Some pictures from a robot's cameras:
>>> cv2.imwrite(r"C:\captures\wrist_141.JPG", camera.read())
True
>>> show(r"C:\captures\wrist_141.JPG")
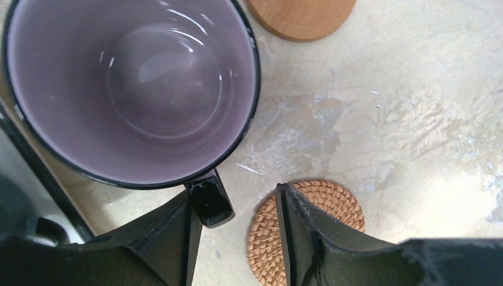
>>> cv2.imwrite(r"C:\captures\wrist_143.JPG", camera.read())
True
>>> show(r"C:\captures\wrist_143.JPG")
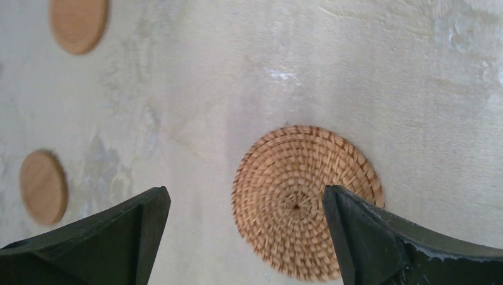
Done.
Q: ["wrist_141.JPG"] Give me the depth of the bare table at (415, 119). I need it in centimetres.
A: 22.7 cm
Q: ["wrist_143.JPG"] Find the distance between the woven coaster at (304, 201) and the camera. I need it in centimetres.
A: 18.5 cm
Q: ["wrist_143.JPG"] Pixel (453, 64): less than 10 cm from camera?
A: no
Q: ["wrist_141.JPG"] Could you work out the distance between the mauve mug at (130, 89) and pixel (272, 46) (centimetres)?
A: 10.3 cm
